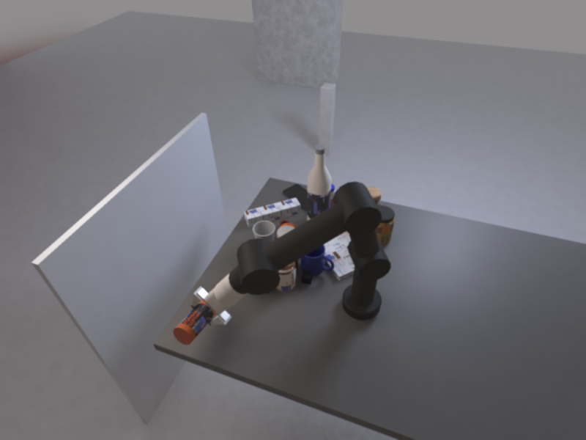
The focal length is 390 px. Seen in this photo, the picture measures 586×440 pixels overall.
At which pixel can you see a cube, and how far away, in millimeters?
(307, 276), 1154 millimeters

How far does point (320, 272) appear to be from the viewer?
1.192 meters

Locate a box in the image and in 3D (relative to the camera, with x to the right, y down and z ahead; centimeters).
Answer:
[272,212], at (-6.9, -2.6, 135.5)

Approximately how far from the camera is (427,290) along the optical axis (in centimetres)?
114.4

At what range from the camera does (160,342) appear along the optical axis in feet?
3.407

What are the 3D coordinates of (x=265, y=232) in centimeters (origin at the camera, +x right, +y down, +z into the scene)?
(-8.9, 4.2, 128.3)

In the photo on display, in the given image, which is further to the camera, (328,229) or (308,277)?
(308,277)

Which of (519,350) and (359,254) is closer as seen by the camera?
(359,254)

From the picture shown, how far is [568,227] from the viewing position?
2.389m

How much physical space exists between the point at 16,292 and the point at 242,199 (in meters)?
1.365

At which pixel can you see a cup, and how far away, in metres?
(264, 230), 1.277 metres

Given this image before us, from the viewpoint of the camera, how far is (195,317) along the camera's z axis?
0.953 metres

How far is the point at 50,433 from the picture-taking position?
158.1 centimetres

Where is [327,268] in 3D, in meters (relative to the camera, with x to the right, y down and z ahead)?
(0.104, 0.146, 1.179)

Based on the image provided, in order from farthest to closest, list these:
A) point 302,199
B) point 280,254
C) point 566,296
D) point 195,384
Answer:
point 195,384 → point 302,199 → point 566,296 → point 280,254

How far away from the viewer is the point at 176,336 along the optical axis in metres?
0.941

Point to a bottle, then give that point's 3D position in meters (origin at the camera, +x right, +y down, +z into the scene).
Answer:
(319,185), at (0.080, -0.107, 1.217)

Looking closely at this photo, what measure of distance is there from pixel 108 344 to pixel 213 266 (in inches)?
16.60

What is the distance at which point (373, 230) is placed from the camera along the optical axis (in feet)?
2.792

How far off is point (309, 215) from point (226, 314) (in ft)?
1.591

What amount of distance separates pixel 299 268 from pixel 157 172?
56.2 centimetres
